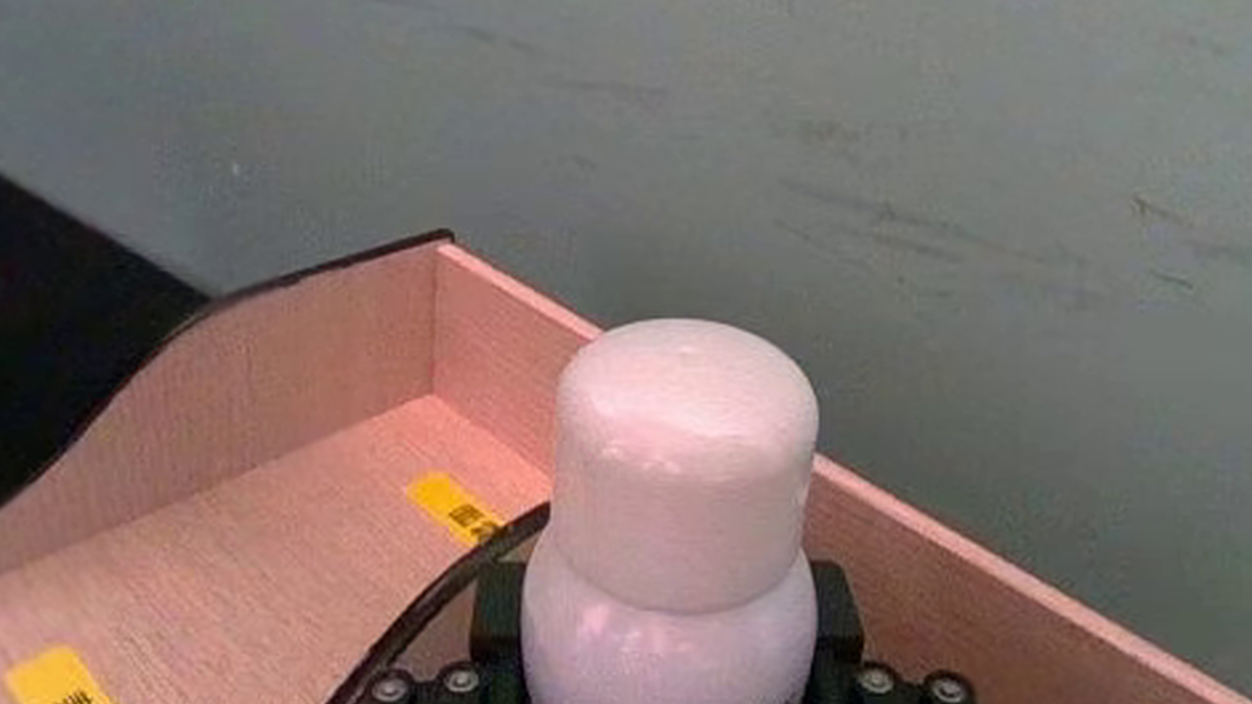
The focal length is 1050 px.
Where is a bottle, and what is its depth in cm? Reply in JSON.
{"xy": [668, 588], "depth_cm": 12.7}
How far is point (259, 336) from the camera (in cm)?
28.2
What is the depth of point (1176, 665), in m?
0.193
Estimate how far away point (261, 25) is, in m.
0.453
